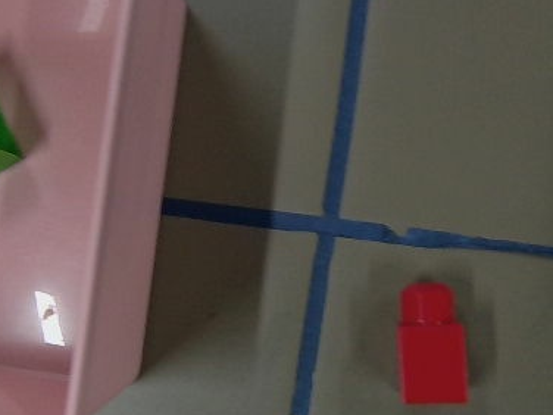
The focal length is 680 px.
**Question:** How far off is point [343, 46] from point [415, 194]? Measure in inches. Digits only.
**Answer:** 3.5

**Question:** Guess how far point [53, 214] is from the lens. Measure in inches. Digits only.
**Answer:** 15.0

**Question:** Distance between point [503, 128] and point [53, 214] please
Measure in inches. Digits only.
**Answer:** 9.7

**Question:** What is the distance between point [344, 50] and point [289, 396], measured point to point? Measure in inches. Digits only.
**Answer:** 7.3

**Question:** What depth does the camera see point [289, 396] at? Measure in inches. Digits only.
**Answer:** 14.1

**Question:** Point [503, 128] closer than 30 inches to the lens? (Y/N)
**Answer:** Y

